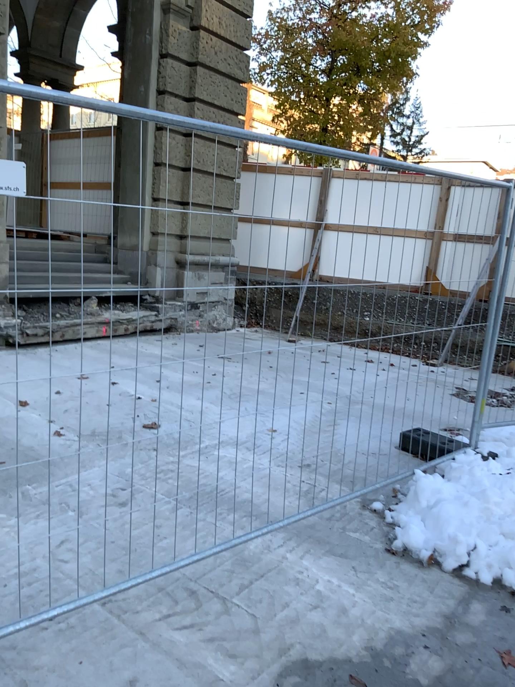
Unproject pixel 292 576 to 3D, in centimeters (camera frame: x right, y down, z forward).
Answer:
(17, 113, 268)

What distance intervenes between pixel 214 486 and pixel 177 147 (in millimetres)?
2201

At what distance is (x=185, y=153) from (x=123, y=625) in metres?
1.86

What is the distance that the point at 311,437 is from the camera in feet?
14.5

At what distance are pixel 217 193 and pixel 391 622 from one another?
1.91 m

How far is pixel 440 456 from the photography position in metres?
4.13

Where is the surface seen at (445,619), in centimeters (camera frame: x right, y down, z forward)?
(80, 121, 244)

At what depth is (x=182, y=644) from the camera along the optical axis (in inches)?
87.3

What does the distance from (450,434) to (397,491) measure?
106cm

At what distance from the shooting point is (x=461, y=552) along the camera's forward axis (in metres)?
2.85

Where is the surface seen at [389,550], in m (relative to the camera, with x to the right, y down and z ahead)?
(0.68, 1.11, 2.96)

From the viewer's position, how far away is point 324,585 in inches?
104

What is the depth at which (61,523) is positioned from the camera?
2.80 metres

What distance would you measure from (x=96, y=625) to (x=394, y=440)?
277 centimetres

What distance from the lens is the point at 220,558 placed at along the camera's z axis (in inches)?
110

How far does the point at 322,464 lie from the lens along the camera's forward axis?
3.98 meters

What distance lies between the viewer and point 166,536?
117 inches
